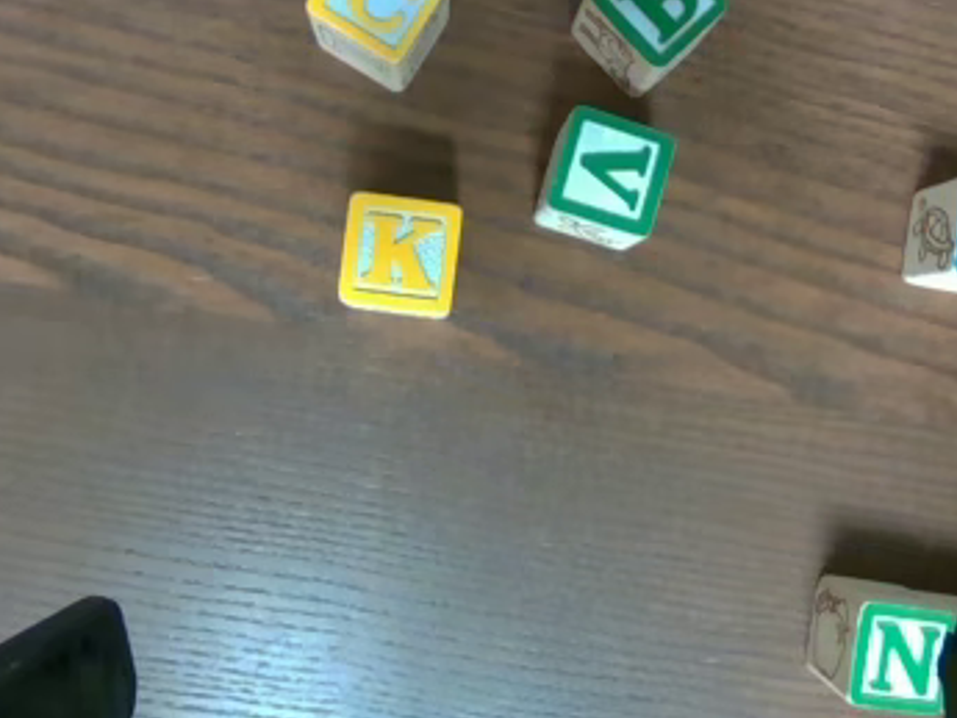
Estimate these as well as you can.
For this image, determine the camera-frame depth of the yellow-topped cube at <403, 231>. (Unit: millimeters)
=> approximately 241mm
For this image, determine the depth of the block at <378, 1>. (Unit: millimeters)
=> approximately 243mm
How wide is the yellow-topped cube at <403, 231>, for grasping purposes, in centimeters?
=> approximately 2.9cm
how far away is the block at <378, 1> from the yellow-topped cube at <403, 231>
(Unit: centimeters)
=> approximately 6.3cm
